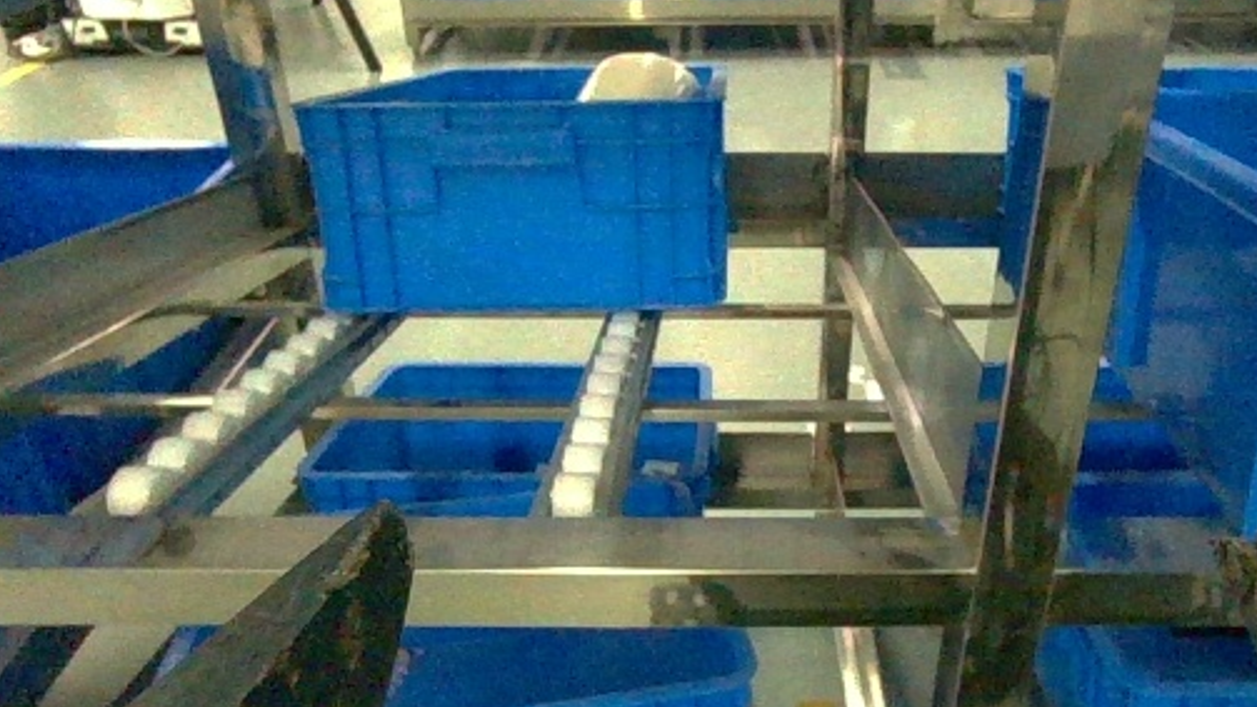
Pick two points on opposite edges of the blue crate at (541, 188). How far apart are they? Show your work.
Actual size: about 30.4 cm
Edge pixels: (316, 191), (724, 186)
Apparent size = sqrt((724 - 316)^2 + (191 - 186)^2) = 408 px
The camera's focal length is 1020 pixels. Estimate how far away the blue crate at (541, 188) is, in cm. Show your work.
Depth = focal length * actual size / apparent size = 1020 * 30.4 / 408 = 76.0 cm
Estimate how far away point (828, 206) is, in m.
1.164
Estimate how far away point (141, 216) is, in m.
0.915
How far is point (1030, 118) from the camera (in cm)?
39.1
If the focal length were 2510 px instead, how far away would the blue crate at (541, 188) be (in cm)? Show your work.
Depth = focal length * actual size / apparent size = 2510 * 30.4 / 408 = 187.0 cm
